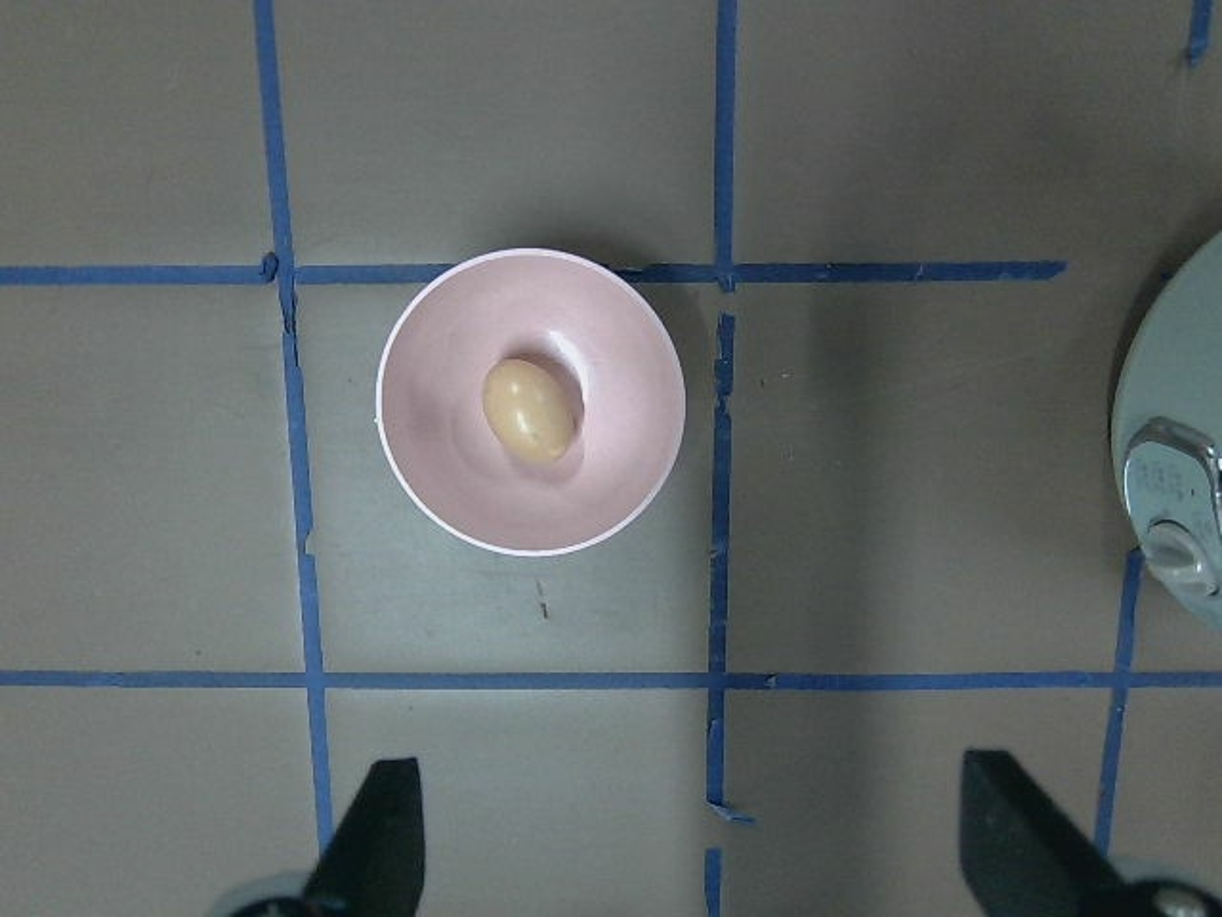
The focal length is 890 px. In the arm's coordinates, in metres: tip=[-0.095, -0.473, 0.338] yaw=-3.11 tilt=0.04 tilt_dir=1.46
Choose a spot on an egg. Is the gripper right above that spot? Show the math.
Egg: at (527, 411)
Going straight down, the gripper lands at: (648, 495)
Error right in the image ≈ -0.061 m
Error up in the image ≈ 0.039 m
Image right, in the arm's axes = (cos(yaw), sin(yaw)) = (cos(-3.11), sin(-3.11)) = (-1.000, -0.032)
Image up, in the arm's axes = (-sin(yaw), cos(yaw)) = (0.032, -1.000)
Move = error right × image right + error up × image up = -0.061 × (-1.000, -0.032) + 0.039 × (0.032, -1.000) = (0.062, -0.037) m
New position = tip + move = (-0.095, -0.473) + (0.062, -0.037) = (-0.033, -0.510) m
Length of the move = √(0.062² + (-0.037)²) = 0.072 m
Lined up (within 0.02 m)? 0.072 ≥ 0.02, so no
